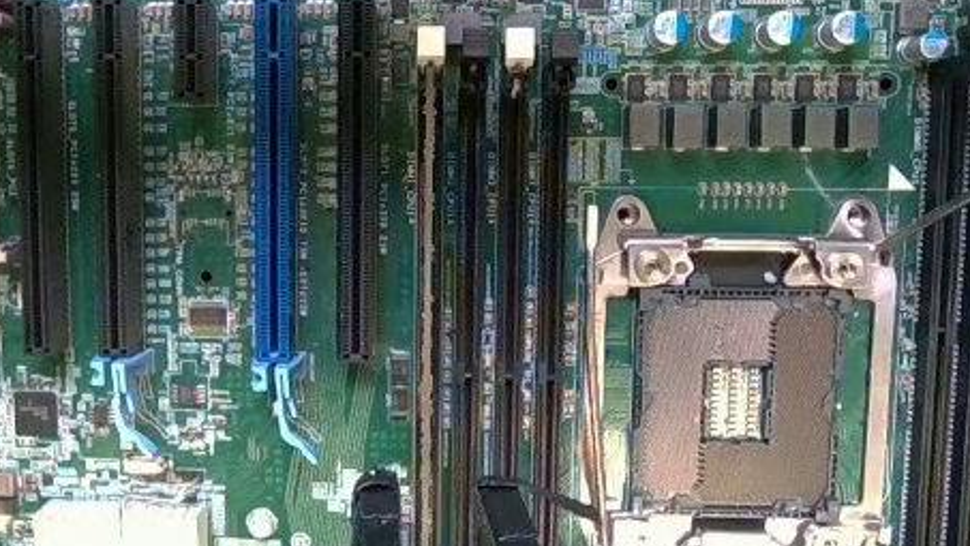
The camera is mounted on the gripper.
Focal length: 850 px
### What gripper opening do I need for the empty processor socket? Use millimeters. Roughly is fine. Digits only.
50

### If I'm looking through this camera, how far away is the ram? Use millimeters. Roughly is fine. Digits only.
214

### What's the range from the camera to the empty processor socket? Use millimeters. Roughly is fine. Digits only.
211

